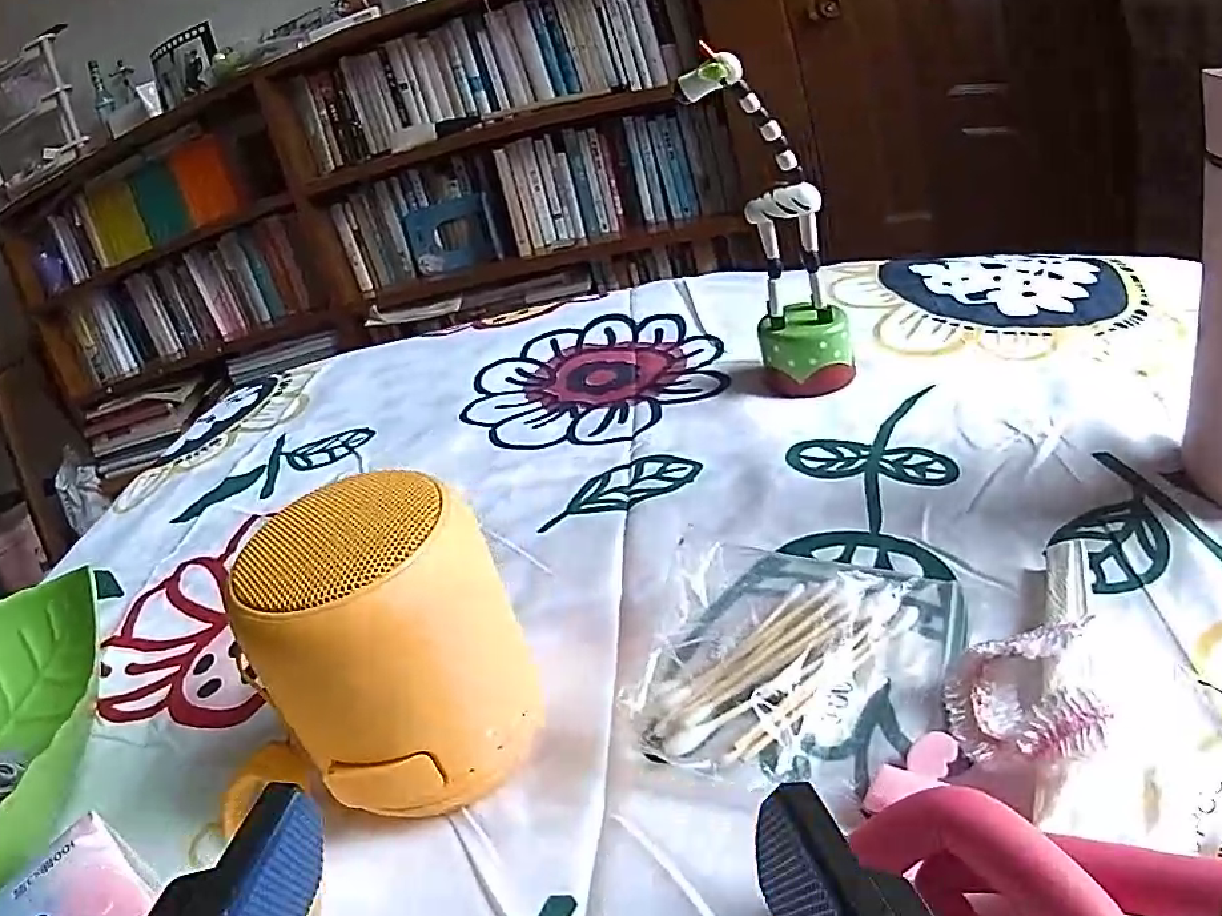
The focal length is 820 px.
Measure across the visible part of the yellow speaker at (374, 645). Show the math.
True size ≈ 9.3 cm
Edge pixels: (362, 474), (387, 814)
Size in the image = sqrt((387 - 362)^2 + (814 - 474)^2) = 341 px
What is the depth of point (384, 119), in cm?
131.9
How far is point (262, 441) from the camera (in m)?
0.499
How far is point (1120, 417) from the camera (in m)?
0.283
